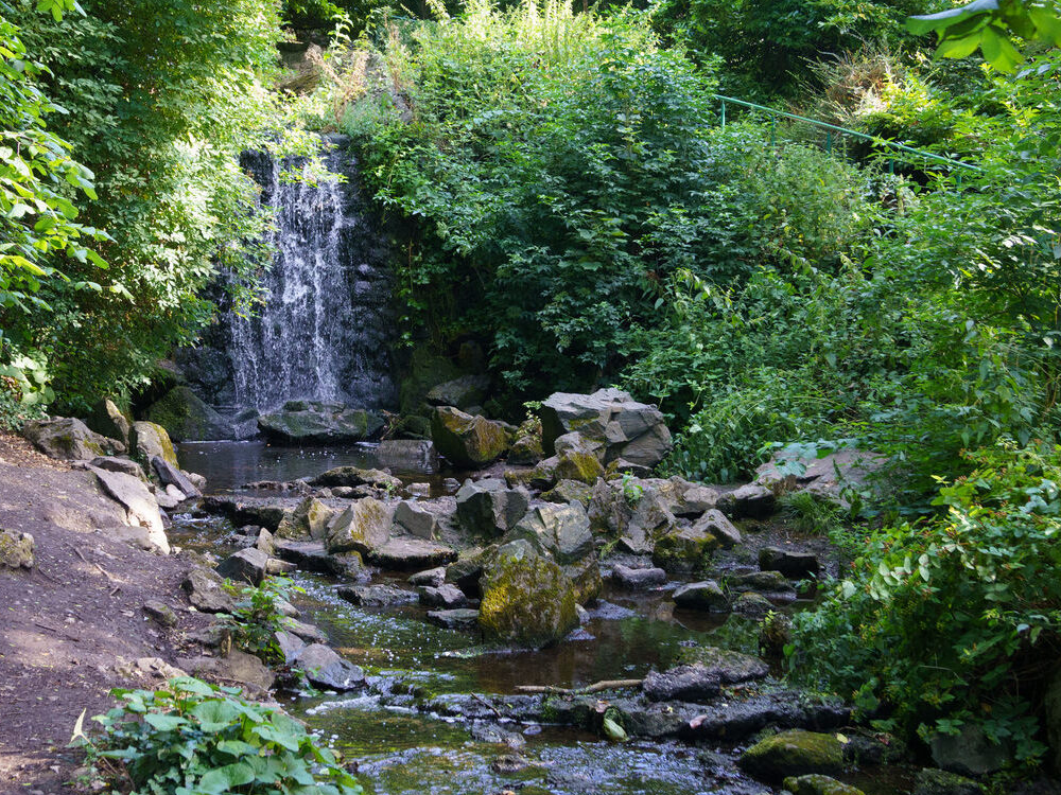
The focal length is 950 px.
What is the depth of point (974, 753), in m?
4.379
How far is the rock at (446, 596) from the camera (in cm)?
687.1
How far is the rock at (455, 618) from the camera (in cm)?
653.5
